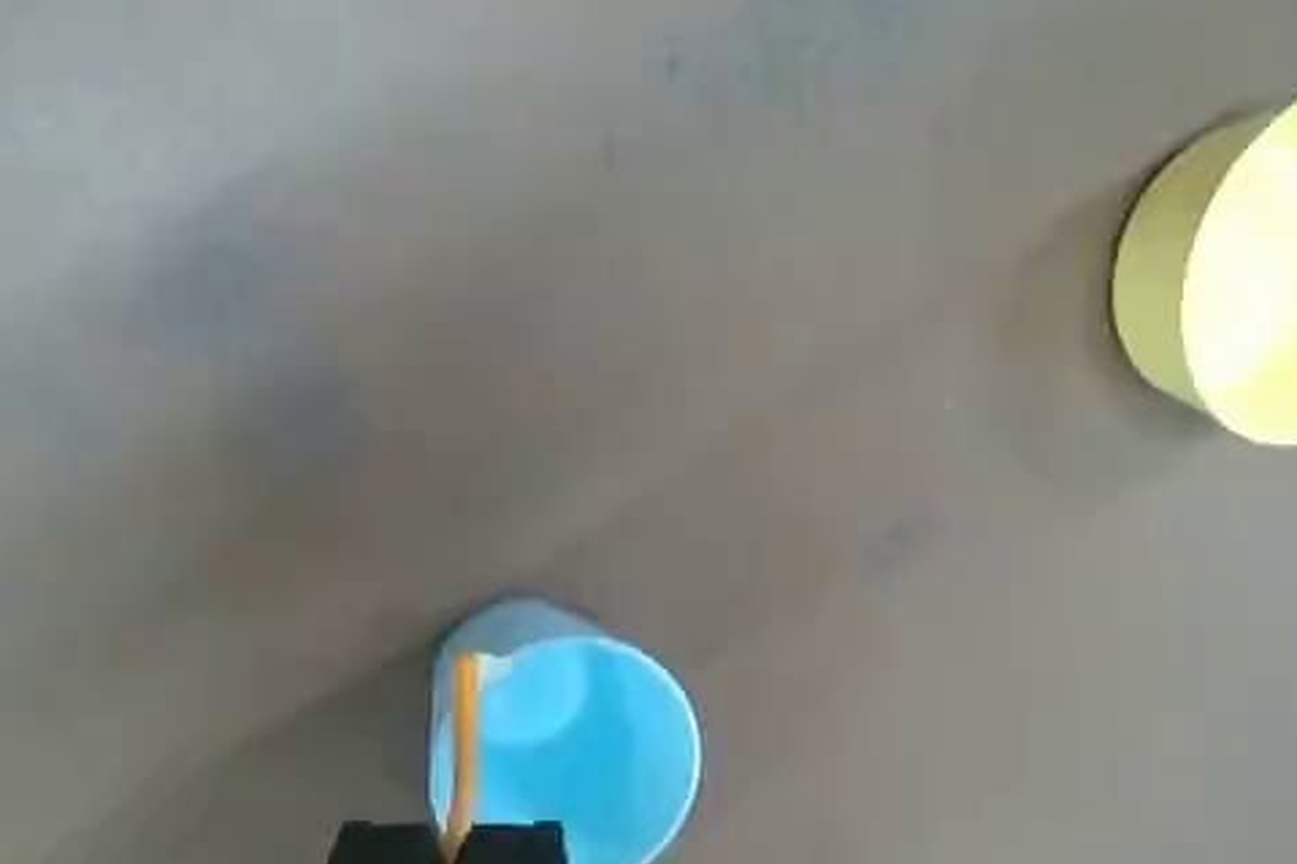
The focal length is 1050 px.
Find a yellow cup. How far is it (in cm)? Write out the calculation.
Location: (1257, 264)
Edge pixels: (1242, 117), (1242, 434)
Span in pixels = 434 - 117 = 317 px
Real span: about 10.7 cm
Distance from the camera = focal length * real span / span in pixels = 1050 * 10.7 / 317 = 35.4 cm
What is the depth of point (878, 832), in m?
0.432
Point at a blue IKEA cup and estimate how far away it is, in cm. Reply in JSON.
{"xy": [567, 743], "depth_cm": 36.5}
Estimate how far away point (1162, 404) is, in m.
0.402
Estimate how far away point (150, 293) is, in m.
0.301
